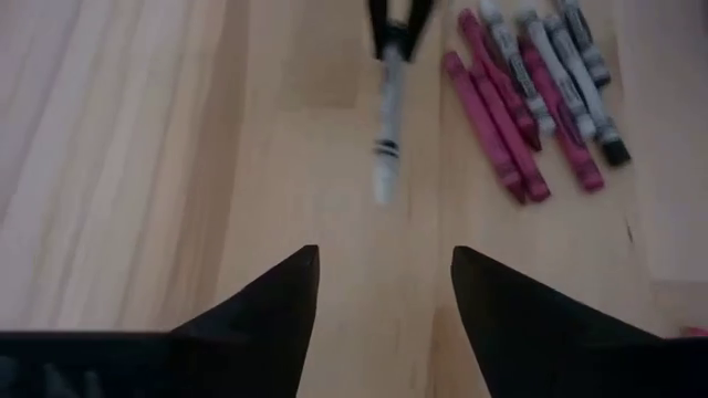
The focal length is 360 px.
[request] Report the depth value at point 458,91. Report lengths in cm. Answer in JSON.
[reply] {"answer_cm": 19.0}
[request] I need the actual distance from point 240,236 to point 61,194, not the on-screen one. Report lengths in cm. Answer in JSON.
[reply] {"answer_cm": 12.0}
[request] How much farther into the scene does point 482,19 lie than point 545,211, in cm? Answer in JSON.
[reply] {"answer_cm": 3.2}
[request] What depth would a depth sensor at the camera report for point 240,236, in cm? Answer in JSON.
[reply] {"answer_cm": 18.8}
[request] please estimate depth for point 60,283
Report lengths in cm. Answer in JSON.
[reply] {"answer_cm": 19.5}
